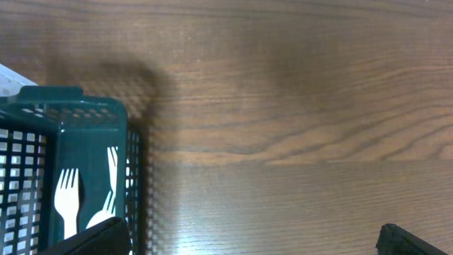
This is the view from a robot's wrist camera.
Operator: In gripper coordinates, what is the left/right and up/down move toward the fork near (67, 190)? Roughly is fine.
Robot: Move 211 millimetres left and 101 millimetres down.
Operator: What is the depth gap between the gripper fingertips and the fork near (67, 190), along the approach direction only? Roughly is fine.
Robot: Something like 179 millimetres.
